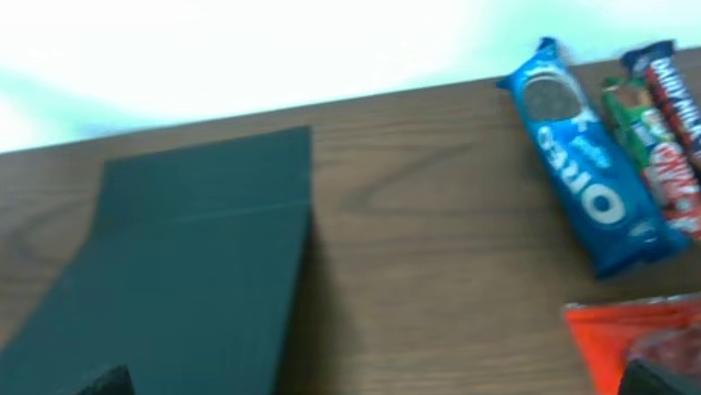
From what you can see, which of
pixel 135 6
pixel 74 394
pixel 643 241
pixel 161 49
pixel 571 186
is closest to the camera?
pixel 74 394

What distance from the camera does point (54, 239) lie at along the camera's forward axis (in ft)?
1.445

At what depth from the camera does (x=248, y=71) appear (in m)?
0.438

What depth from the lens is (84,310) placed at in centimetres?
35.1

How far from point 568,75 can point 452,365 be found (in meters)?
0.224

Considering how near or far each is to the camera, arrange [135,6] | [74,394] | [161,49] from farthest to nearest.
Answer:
[161,49], [135,6], [74,394]

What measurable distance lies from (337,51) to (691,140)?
271 millimetres

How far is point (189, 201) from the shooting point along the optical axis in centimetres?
42.8

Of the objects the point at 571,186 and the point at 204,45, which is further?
the point at 204,45

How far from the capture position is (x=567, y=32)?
39.5 cm

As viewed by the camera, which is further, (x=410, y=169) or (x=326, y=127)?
(x=326, y=127)

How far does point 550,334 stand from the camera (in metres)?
0.311

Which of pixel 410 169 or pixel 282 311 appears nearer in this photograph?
pixel 282 311

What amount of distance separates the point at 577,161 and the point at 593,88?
0.346ft

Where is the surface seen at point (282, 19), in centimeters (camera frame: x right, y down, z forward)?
(-5.2, -13.8, 39.2)

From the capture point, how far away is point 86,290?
1.224 ft

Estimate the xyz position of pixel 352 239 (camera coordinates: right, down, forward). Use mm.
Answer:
(2, 32, 376)

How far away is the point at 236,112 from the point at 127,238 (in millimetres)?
148

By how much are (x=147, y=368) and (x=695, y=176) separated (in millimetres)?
368

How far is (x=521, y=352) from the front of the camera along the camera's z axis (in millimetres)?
309

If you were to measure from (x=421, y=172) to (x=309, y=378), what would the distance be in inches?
6.92

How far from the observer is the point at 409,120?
0.419m

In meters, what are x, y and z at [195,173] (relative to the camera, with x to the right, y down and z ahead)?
(-0.135, -0.020, 0.441)
